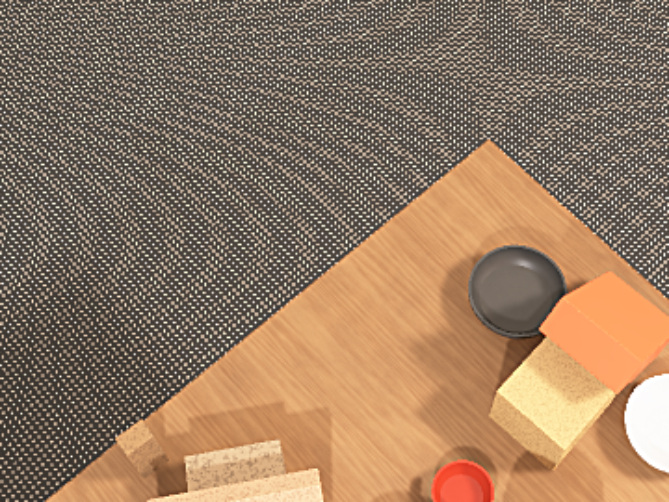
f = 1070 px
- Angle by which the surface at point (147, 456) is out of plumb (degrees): 0
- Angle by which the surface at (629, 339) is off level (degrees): 46
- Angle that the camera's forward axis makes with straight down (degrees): 25
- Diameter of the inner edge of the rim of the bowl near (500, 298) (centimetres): 9.2
